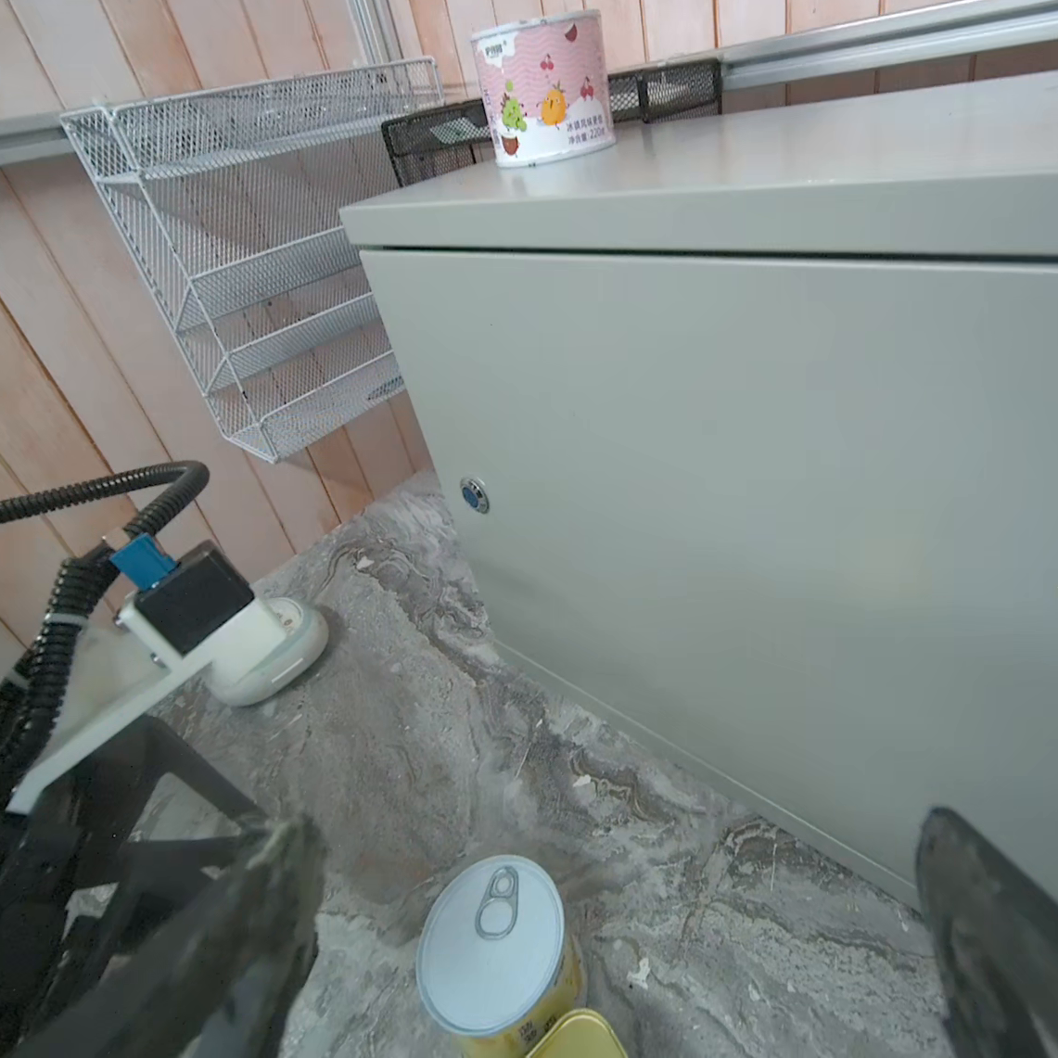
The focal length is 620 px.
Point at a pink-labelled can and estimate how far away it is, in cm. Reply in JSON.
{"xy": [542, 63], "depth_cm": 32.9}
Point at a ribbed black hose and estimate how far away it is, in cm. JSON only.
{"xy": [11, 735], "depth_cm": 20.6}
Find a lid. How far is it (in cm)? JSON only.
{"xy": [493, 932], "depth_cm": 31.2}
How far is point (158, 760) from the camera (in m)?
0.277
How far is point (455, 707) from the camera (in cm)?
50.9
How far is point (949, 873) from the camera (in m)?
0.087
